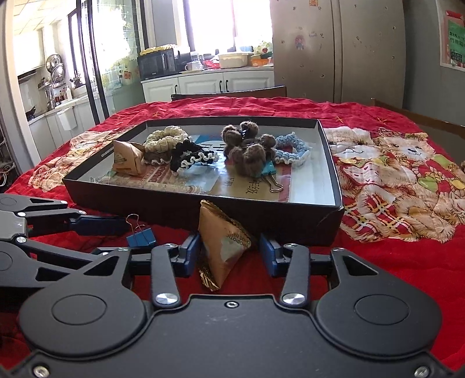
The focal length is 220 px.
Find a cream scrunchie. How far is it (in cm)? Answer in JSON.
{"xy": [162, 141], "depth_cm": 28.4}
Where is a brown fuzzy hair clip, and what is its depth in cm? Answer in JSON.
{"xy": [247, 151], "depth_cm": 23.1}
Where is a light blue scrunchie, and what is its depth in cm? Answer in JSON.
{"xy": [283, 141], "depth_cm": 29.4}
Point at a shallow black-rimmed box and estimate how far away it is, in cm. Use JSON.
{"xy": [309, 219], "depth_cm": 15.0}
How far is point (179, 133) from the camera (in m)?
0.307
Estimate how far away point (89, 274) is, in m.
0.063
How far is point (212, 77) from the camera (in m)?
1.726
